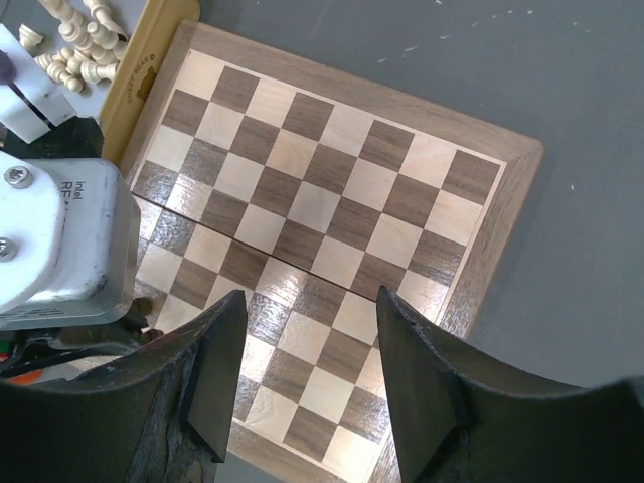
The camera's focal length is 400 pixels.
Between point (269, 62) and point (417, 366), the one more in the foreground is point (417, 366).
Between point (52, 340) and point (278, 36), the one more in the foreground is point (52, 340).
The depth of point (307, 364) is 0.277 m.
